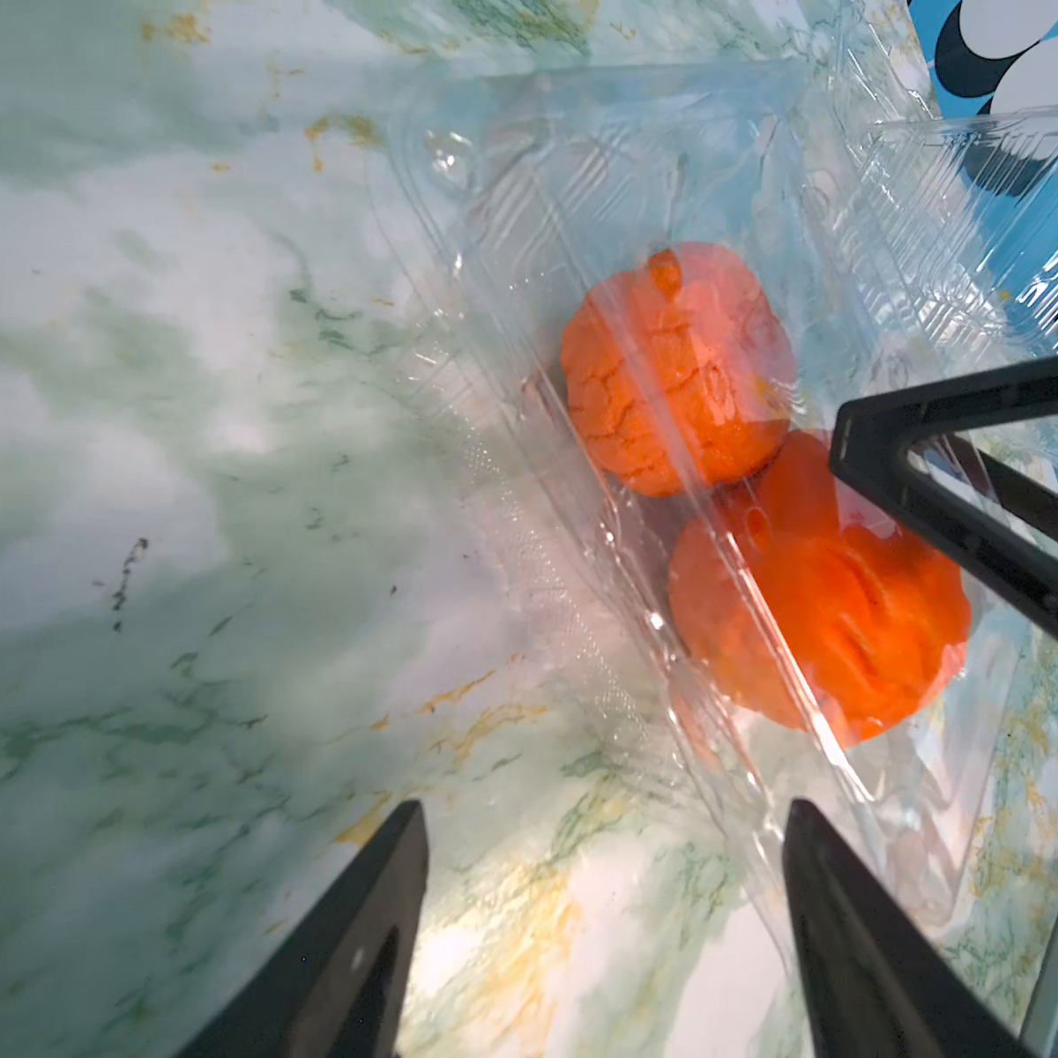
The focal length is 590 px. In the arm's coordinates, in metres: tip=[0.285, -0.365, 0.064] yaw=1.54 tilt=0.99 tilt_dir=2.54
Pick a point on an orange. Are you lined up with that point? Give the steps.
Orange: at (674, 343)
Going straight down, the gripper lands at: (452, 794)
Offset right in the image ≈ 0.026 m
Offset up in the image ≈ 0.095 m
Image right, in the arm's axes = (cos(yaw), sin(yaw)) = (cos(1.54), sin(1.54)) = (0.031, 1.000)
Image up, in the arm's axes = (-sin(yaw), cos(yaw)) = (-1.000, 0.031)
Move = offset right · image right + offset up · image up = 0.026 · (0.031, 1.000) + 0.095 · (-1.000, 0.031) = (-0.094, 0.029) m
Goal = tip + move = (0.285, -0.365) + (-0.094, 0.029) = (0.191, -0.336) m
Length of the move = √((-0.094)² + 0.029²) = 0.098 m
Lined up (within 0.02 m)? 0.098 ≥ 0.02, so no
